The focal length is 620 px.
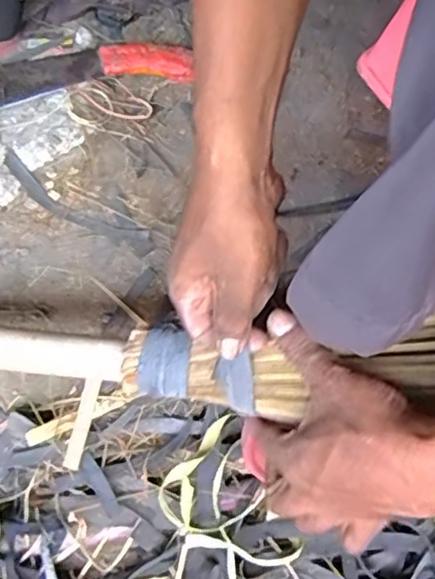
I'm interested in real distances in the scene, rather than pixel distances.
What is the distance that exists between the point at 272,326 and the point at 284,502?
11.6cm

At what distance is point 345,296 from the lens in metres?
0.30

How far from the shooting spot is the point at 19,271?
1.881ft

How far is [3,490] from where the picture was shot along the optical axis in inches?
21.78

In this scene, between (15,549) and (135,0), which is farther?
(135,0)

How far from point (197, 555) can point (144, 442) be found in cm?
10.0

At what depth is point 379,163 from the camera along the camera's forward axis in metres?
0.61

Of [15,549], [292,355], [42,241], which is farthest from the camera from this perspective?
[42,241]

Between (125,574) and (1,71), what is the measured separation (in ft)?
1.65

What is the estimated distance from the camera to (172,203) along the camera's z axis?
2.008ft

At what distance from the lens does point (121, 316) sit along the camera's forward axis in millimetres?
571

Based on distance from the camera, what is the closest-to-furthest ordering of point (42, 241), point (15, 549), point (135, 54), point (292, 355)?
1. point (292, 355)
2. point (15, 549)
3. point (42, 241)
4. point (135, 54)

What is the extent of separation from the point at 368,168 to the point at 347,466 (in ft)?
1.11

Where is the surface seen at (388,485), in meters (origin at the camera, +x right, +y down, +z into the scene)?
(0.094, 0.104, 0.354)

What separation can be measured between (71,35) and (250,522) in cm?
54.4

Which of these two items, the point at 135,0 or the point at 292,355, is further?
the point at 135,0

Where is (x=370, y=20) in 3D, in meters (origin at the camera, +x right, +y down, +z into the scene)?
(0.179, -0.320, 0.694)

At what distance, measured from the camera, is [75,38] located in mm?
679

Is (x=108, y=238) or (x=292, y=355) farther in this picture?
(x=108, y=238)

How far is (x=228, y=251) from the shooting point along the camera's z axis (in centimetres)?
37.2

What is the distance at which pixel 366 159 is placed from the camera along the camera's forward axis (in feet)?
2.01

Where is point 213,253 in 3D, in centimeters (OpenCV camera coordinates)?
(-0.3, -2.4, 37.5)

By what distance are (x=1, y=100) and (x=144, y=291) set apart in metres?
0.26
